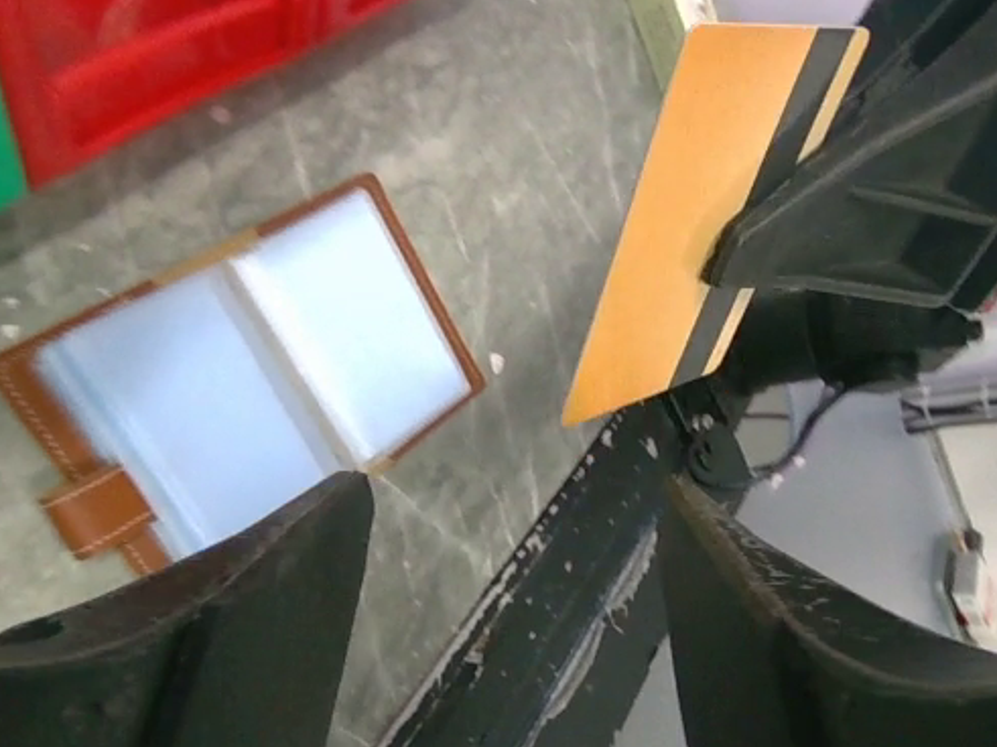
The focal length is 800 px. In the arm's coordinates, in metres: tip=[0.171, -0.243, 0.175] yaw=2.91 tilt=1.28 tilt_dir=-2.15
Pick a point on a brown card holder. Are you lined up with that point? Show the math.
Brown card holder: at (96, 510)
Spot straight below the gripper: (176, 536)
Offset right in the picture ≈ -0.030 m
Offset up in the picture ≈ 0.005 m
Picture right, in the arm's axes = (cos(yaw), sin(yaw)) = (cos(2.91), sin(2.91)) = (-0.973, 0.230)
Picture up, in the arm's axes = (-sin(yaw), cos(yaw)) = (-0.230, -0.973)
Move = offset right × picture right + offset up × picture up = -0.030 × (-0.973, 0.230) + 0.005 × (-0.230, -0.973) = (0.028, -0.012) m
Goal = tip + move = (0.171, -0.243) + (0.028, -0.012) = (0.199, -0.255) m
Distance to move = √(0.028² + (-0.012)²) = 0.030 m
Lined up (within 0.02 m)? 0.030 ≥ 0.02, so no
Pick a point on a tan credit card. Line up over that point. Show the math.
Tan credit card: at (756, 90)
Spot straight below the gripper: (176, 536)
Offset right in the picture ≈ 0.007 m
Offset up in the picture ≈ 0.070 m
Picture right, in the arm's axes = (cos(yaw), sin(yaw)) = (cos(2.91), sin(2.91)) = (-0.973, 0.230)
Picture up, in the arm's axes = (-sin(yaw), cos(yaw)) = (-0.230, -0.973)
Move = offset right × picture right + offset up × picture up = 0.007 × (-0.973, 0.230) + 0.070 × (-0.230, -0.973) = (-0.023, -0.067) m
Goal = tip + move = (0.171, -0.243) + (-0.023, -0.067) = (0.148, -0.310) m
Distance to move = √((-0.023)² + (-0.067)²) = 0.071 m
Already lined up (within 0.02 m)? 0.071 ≥ 0.02, so no
